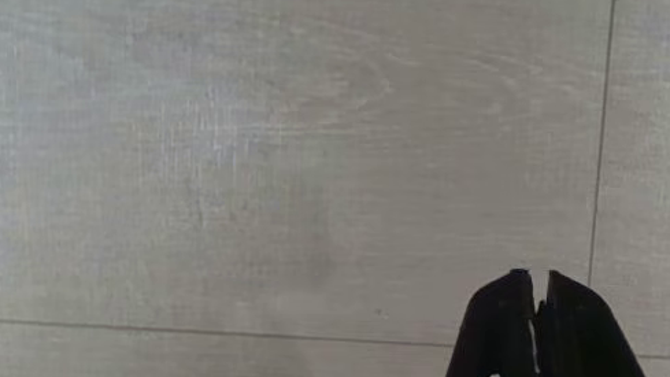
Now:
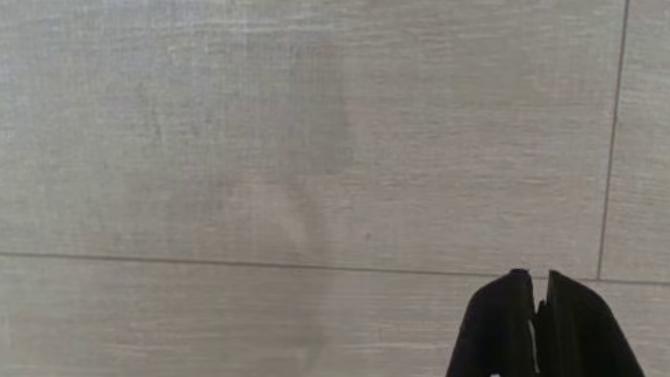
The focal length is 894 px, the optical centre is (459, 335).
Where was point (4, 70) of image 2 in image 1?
[72, 164]
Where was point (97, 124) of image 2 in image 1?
[149, 210]
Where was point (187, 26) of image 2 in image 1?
[231, 130]
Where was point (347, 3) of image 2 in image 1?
[367, 112]
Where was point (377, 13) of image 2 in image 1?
[392, 120]
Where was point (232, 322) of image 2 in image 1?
out of view
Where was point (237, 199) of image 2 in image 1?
[266, 277]
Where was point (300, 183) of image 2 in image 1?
[322, 263]
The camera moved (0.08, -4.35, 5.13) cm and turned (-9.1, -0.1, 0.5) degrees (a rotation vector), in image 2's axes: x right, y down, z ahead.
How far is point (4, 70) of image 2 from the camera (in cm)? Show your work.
Same point in image 1: (72, 164)
Lens distortion: small
With the camera's turn undone = (72, 164) rotated by (9.1, 0.1, -0.5) degrees = (55, 15)
Parallax in y = 15 − 70 = -55 px
Pixels from centre = 15 − 335 = -320 px
Depth = (focal length × move down − pixels from centre × move ahead) ÷ parallax = (894 × (-4.35) − (-320) × 5.13) ÷ (-55) = (-3888.9 − (-1641.6)) ÷ (-55) = -2247.3 ÷ (-55) = 40.9 cm
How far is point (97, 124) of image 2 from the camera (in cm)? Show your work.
Same point in image 1: (149, 210)
Lens distortion: small
With the camera's turn undone = (149, 210) rotated by (9.1, 0.1, -0.5) degrees = (138, 64)
Parallax in y = 64 − 124 = -60 px
Pixels from centre = 64 − 335 = -271 px
Depth = (focal length × move down − pixels from centre × move ahead) ÷ parallax = (894 × (-4.35) − (-271) × 5.13) ÷ (-60) = (-3888.9 − (-1390.23)) ÷ (-60) = -2498.67 ÷ (-60) = 41.6 cm
